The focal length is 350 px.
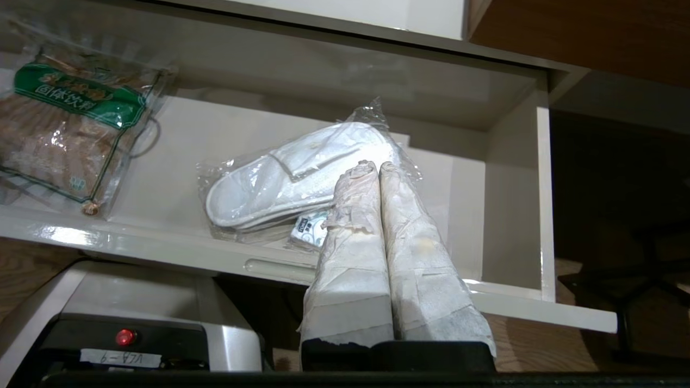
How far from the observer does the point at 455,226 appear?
0.518 meters

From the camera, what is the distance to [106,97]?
51.3cm

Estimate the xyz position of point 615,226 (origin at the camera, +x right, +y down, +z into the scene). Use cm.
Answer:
(74.2, 8.9, 94.5)

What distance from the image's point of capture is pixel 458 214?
524mm

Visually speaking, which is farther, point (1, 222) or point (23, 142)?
point (23, 142)

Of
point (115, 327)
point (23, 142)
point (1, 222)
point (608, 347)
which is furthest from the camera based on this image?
point (608, 347)

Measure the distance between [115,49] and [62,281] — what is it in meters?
0.402

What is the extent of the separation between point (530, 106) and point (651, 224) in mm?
832

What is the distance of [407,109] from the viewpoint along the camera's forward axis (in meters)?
0.540

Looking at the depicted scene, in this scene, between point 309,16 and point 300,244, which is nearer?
point 309,16

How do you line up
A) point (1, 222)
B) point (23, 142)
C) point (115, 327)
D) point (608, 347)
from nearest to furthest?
point (1, 222) → point (23, 142) → point (115, 327) → point (608, 347)

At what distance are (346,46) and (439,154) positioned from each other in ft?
0.750

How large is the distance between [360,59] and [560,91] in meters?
0.254

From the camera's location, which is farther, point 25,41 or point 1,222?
point 25,41

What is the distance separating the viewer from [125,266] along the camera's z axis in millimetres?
614

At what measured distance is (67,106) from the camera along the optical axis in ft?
1.614

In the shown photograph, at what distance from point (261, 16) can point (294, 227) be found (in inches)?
10.26

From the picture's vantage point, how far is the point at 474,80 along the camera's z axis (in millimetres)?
442

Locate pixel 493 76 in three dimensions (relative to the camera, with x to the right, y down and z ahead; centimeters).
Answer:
(18.4, -14.5, 42.9)

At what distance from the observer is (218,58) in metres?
0.491

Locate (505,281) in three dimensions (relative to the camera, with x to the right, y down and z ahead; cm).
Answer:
(20.3, 11.0, 43.7)

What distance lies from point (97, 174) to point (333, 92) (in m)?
0.351

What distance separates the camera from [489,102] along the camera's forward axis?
485mm
